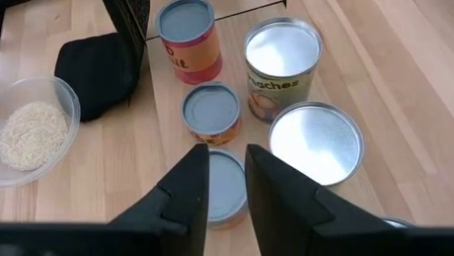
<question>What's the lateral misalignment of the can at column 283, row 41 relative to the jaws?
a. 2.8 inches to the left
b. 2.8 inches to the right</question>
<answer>b</answer>
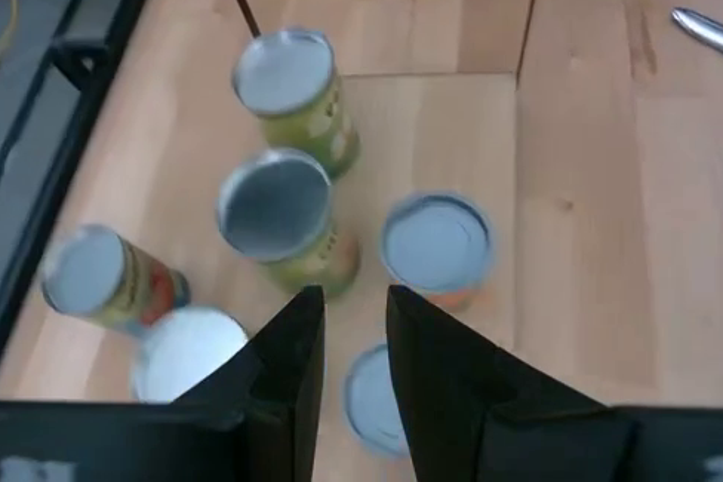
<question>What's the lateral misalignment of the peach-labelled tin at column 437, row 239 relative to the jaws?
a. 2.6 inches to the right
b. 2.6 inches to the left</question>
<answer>a</answer>
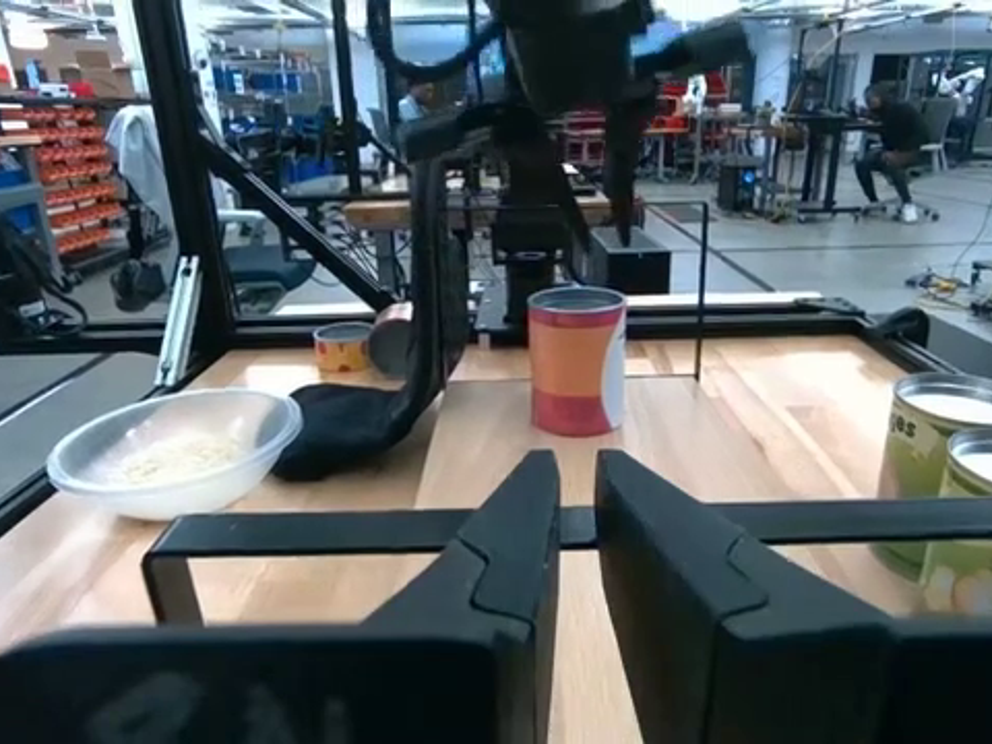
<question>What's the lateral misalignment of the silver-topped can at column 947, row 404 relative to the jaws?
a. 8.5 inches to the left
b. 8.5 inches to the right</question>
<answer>b</answer>
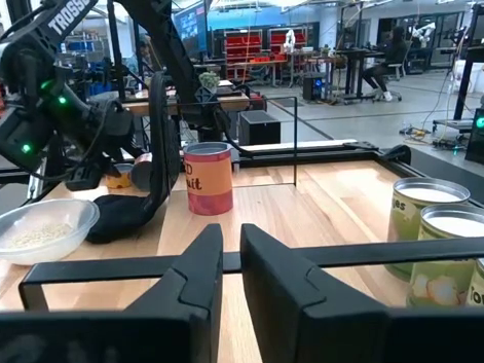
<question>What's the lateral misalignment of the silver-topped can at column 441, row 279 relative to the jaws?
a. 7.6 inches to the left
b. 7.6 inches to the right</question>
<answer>b</answer>
